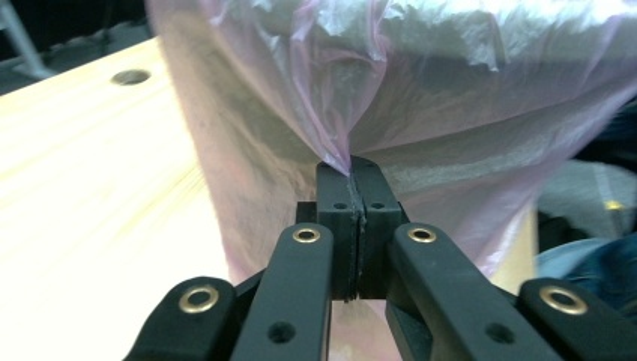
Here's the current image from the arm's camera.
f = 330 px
Q: At what distance from the camera does the pink bag at column 338, row 142 appear? Answer in a sentence.
A: The depth is 115 mm.
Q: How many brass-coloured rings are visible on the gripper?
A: Four brass-coloured rings.
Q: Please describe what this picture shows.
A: A black robotic gripper is pinching a translucent pinkish plastic bag beside a light wooden surface.
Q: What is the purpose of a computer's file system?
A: A file system organises how data is stored on and retrieved from a storage device.
